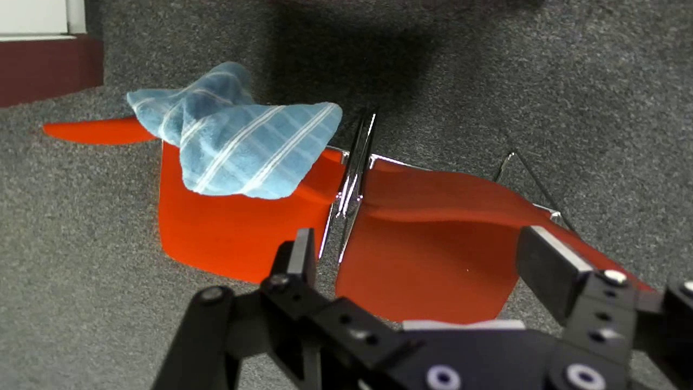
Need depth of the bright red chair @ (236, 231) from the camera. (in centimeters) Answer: Depth: 95.0 centimeters.
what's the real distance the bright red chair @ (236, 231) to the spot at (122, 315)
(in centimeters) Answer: roughly 122.9 centimeters
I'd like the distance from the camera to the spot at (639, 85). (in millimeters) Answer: That's 1110 millimeters.
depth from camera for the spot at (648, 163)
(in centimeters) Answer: That's 119.7 centimeters.
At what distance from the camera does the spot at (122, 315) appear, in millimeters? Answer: That's 1771 millimeters.
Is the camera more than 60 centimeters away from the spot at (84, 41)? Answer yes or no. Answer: Yes.
